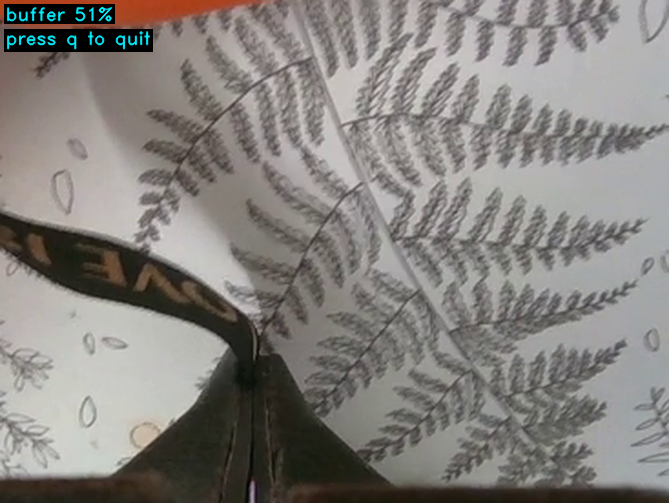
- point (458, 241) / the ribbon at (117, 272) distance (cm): 7
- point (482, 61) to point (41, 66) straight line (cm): 8
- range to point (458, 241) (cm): 14
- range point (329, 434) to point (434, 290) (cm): 5
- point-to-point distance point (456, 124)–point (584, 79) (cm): 2
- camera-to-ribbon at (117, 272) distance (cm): 13
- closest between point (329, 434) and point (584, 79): point (329, 434)
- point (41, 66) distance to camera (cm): 13
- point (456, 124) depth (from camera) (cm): 13
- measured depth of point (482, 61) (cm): 13
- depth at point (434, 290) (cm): 14
